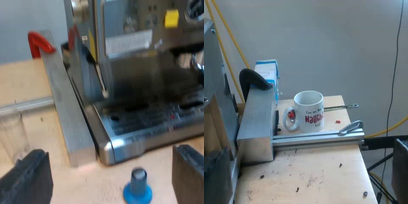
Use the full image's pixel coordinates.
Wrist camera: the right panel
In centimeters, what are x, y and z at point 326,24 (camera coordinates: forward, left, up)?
(125.4, -9.7, 37.2)

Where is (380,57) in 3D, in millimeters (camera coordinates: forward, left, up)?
(1358, -386, 229)

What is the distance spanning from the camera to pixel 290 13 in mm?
1226

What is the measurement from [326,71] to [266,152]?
0.838 meters

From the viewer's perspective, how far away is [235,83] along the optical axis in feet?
4.560

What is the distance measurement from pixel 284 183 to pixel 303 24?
869 mm

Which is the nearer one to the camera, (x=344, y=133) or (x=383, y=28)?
(x=344, y=133)

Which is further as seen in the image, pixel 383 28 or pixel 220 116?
pixel 383 28

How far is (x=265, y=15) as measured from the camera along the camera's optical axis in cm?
123.1

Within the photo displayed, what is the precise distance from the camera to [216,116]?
52.2 cm

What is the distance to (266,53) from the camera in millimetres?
1328

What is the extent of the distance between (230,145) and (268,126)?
108mm

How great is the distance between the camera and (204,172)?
8.0 centimetres

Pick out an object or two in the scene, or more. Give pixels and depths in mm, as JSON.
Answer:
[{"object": "aluminium rail", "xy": [318, 138], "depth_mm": 666}, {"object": "white mug", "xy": [309, 111], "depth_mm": 696}, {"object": "wooden table", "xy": [335, 155], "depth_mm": 653}, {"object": "metal block", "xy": [256, 127], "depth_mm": 638}]

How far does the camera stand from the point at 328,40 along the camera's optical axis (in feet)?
4.259

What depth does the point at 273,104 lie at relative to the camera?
2.495ft

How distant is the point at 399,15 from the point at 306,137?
883 mm

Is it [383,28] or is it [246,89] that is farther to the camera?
[383,28]
